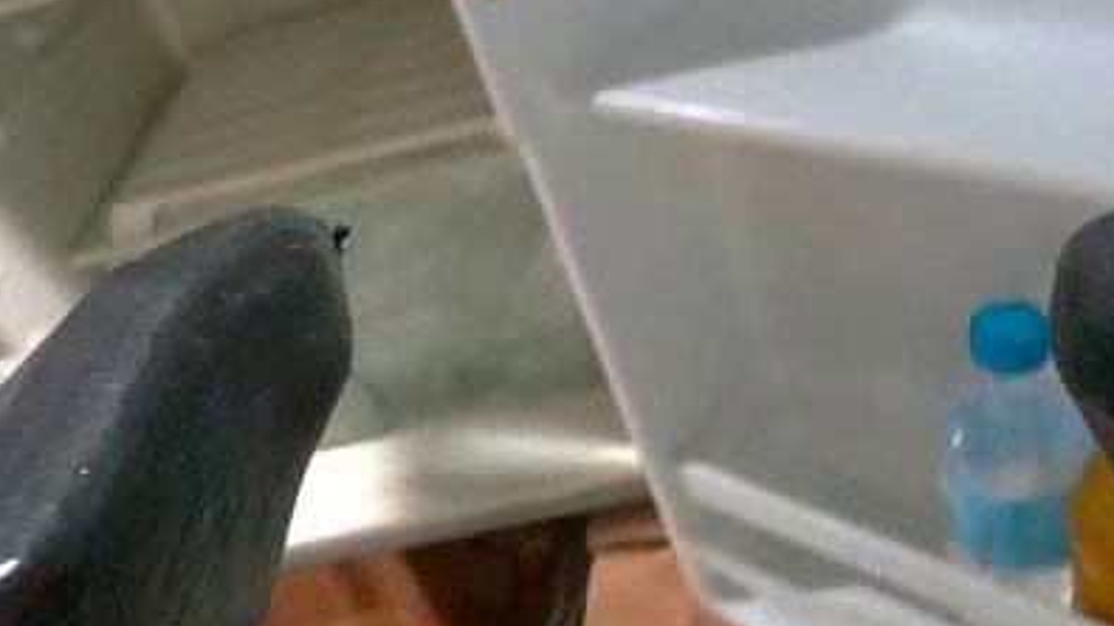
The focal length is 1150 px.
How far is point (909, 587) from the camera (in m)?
0.508
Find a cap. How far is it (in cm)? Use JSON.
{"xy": [1011, 336], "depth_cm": 42.5}
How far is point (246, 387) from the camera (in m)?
0.079
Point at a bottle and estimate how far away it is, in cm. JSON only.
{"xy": [1016, 449], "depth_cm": 44.5}
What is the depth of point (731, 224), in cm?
51.3
